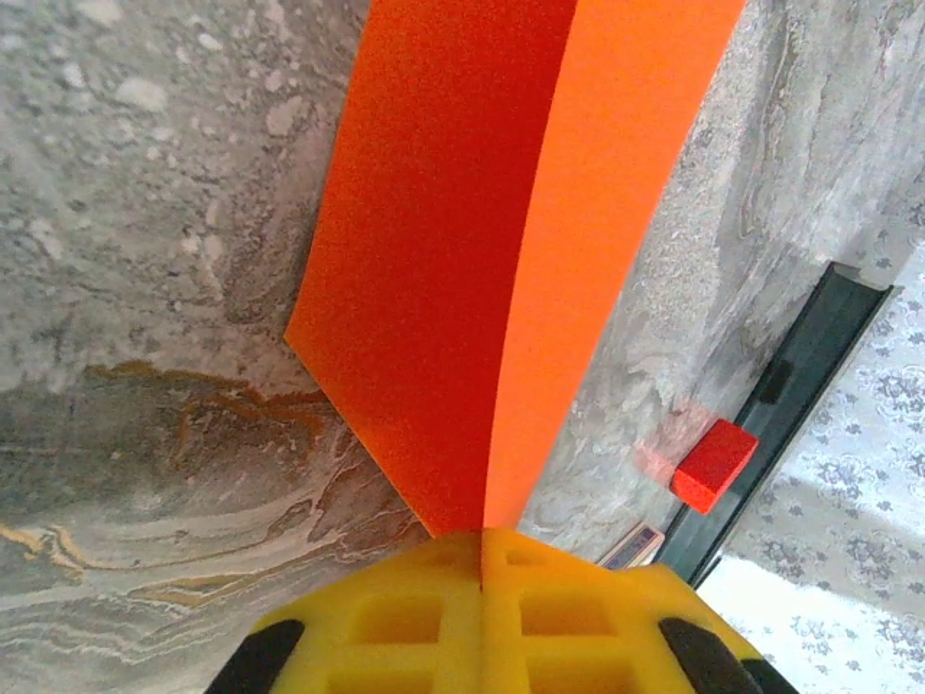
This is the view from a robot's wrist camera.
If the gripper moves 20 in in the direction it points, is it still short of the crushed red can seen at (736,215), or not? This photo doesn't show any crushed red can.
